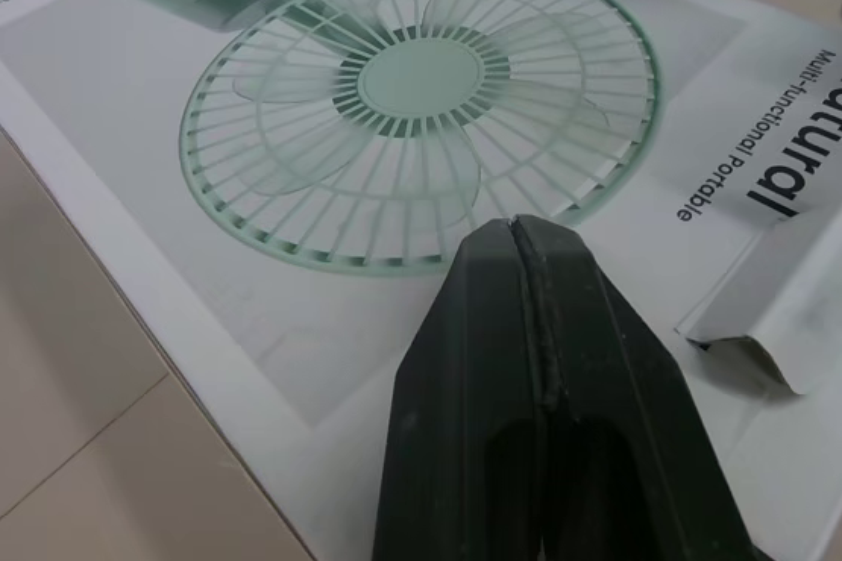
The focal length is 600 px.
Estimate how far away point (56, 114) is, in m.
0.143
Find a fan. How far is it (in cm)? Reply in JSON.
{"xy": [414, 102], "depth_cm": 13.4}
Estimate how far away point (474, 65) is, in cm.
14.1
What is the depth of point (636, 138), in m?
0.122
